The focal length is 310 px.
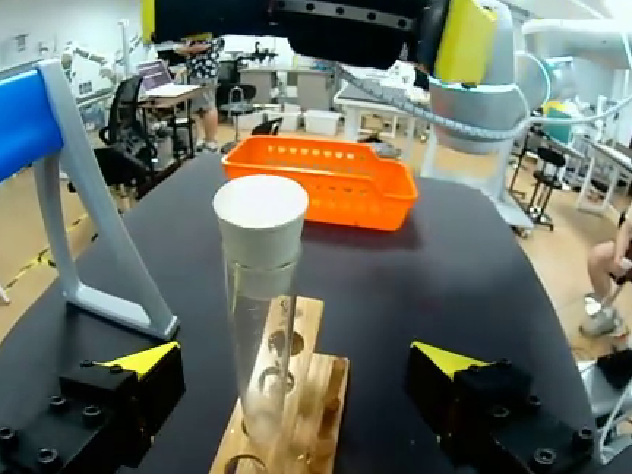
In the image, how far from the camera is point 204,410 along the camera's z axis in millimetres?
222

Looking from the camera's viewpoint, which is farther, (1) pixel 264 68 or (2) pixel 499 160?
(1) pixel 264 68

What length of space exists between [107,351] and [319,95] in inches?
145.72

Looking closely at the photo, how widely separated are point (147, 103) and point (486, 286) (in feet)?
6.33

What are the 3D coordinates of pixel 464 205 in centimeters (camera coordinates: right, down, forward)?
(30.2, -6.2, 57.8)

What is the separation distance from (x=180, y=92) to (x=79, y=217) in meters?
1.19

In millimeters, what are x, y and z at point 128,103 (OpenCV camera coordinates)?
(-943, -686, 1261)

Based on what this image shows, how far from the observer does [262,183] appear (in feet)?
0.24

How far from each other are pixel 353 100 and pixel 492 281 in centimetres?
144.5

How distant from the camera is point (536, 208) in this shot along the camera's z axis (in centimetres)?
231.2

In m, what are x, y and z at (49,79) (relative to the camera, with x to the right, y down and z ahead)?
(-0.190, -0.115, 0.139)

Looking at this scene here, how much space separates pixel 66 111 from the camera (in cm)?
15.9

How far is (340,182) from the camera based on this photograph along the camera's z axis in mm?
423

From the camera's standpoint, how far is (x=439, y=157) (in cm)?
328.9

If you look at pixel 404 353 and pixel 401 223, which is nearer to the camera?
pixel 404 353

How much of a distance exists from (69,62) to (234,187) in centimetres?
284.0

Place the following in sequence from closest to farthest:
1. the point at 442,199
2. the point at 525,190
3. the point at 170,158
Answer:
the point at 442,199 → the point at 170,158 → the point at 525,190

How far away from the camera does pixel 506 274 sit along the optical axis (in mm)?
403

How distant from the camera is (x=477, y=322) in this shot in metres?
0.33

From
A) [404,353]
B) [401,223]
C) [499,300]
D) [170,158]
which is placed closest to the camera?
[404,353]

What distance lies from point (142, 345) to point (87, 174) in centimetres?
17.7

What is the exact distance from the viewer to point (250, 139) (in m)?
0.53

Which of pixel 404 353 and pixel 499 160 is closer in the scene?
pixel 404 353
